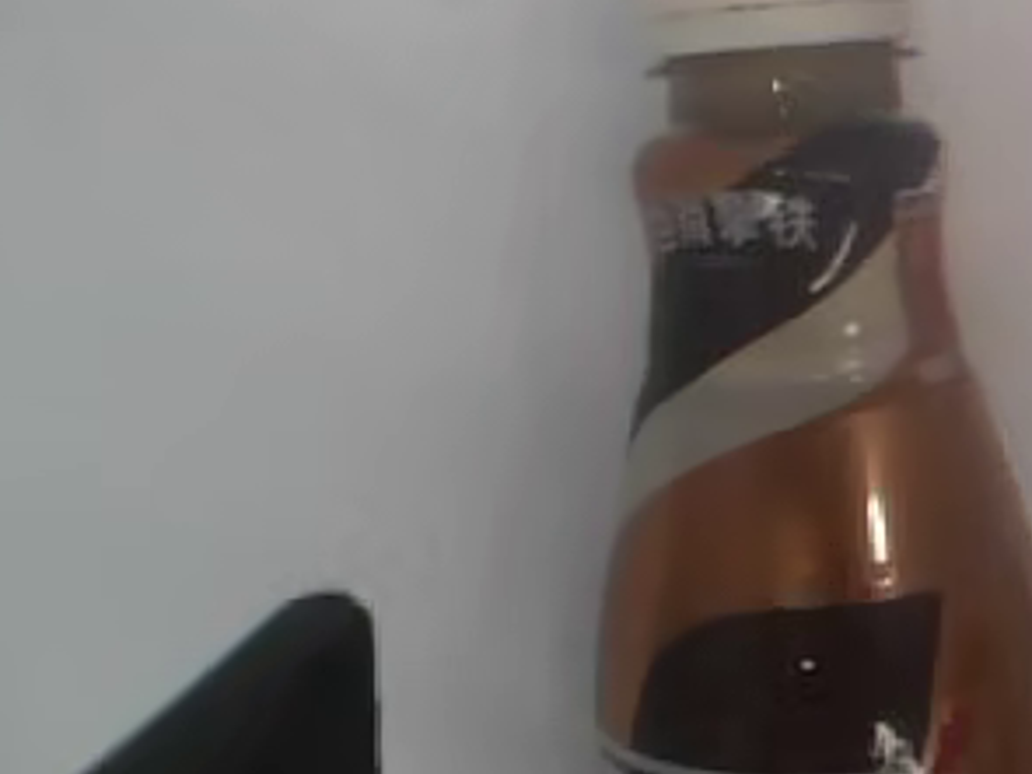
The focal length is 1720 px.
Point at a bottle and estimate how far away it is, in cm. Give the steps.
Pixel: (837, 758)
Edge pixels: (618, 545), (1023, 524)
Size in the image = √((1023 − 618)² + (545 − 524)²) = 406 px
True size ≈ 4.7 cm
Depth = focal length × true size ÷ size in the image = 1720 × 4.7 ÷ 406 = 19.9 cm
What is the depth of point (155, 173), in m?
0.225
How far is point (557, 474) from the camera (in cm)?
23.5
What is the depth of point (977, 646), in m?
0.191
